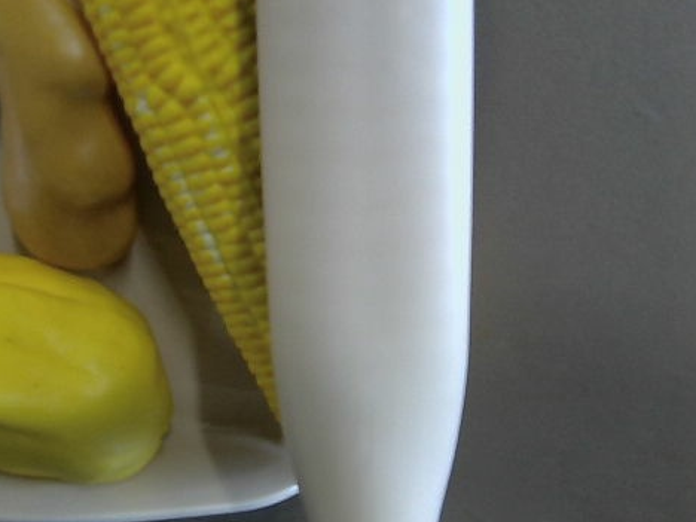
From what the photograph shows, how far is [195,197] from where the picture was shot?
13.9 centimetres

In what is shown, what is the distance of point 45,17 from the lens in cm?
15.6

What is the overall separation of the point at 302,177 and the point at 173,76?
0.042 m

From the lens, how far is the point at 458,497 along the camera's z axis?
244 mm

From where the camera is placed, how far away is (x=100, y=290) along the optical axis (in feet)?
0.627

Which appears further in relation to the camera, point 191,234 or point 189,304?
point 189,304

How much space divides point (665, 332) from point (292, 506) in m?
0.138

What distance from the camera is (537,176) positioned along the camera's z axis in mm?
210

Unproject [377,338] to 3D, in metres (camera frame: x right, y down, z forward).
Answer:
(0.005, 0.012, 0.109)

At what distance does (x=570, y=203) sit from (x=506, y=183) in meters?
0.020

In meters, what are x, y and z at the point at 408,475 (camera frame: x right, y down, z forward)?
(0.010, 0.035, 0.111)

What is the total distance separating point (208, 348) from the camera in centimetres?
21.8

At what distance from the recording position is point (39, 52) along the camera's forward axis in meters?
0.156

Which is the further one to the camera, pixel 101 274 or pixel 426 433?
pixel 101 274

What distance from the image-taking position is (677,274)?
22.0cm

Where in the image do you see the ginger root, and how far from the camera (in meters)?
(54,110), 0.162 meters

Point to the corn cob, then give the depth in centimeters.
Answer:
(186, 142), 13.6 centimeters

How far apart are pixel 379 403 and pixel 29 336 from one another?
10.9cm

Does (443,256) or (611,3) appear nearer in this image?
(443,256)

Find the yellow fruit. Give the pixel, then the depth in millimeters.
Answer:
[0, 362], 171 millimeters
